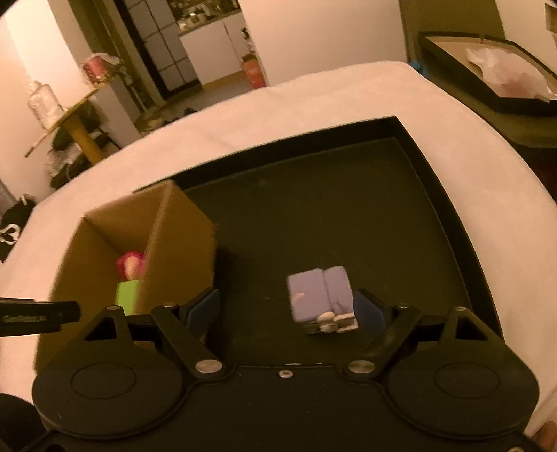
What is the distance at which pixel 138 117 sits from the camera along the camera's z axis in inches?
99.52

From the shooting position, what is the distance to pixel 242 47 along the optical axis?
2071 millimetres

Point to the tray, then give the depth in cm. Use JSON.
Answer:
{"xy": [348, 194], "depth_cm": 27.0}

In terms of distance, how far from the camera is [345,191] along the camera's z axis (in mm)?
274

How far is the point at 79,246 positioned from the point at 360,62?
1635mm

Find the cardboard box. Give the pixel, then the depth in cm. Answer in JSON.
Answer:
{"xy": [181, 240], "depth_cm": 20.1}

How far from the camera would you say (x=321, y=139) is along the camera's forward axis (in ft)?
1.03

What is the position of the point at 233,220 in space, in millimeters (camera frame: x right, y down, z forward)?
(-60, -12, 296)

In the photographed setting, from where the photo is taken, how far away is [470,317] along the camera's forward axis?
0.232ft

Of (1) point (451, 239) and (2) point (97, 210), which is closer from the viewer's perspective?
(1) point (451, 239)

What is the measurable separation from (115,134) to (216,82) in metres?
1.32

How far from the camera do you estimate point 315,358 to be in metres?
0.18

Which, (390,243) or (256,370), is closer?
(256,370)

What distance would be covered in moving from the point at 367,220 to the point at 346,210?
0.03 meters

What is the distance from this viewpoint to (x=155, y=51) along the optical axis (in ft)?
7.59

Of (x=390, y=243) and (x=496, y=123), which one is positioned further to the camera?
(x=496, y=123)

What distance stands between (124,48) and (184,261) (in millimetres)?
3517

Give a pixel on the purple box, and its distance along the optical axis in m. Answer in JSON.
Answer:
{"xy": [319, 293], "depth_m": 0.174}

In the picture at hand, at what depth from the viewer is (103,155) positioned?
97.9 cm

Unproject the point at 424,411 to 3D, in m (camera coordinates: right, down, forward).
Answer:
(0.028, 0.037, 0.038)
